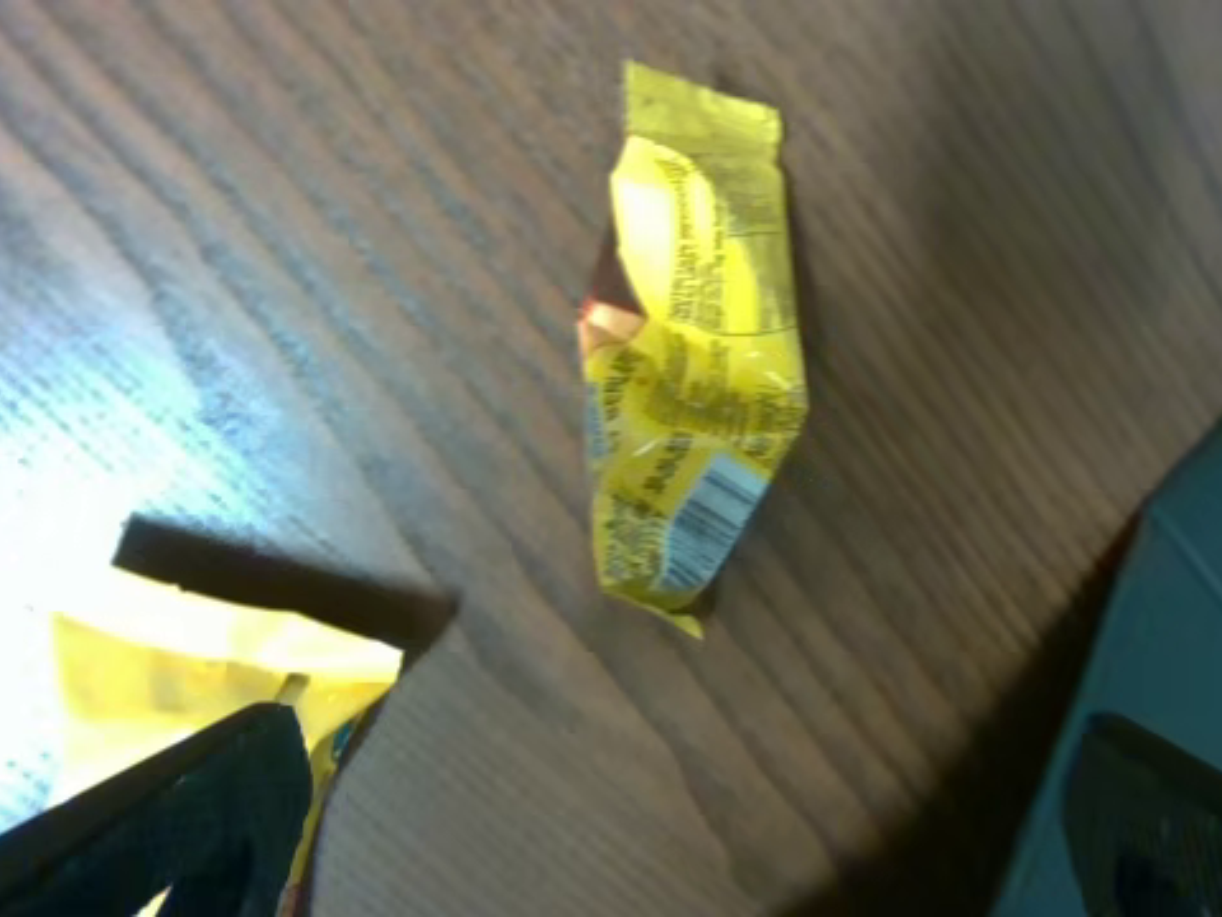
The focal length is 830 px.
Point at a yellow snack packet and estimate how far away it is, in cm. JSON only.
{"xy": [688, 322], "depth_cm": 15.9}
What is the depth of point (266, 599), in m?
0.174
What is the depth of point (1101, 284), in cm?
20.3
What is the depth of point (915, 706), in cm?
21.0
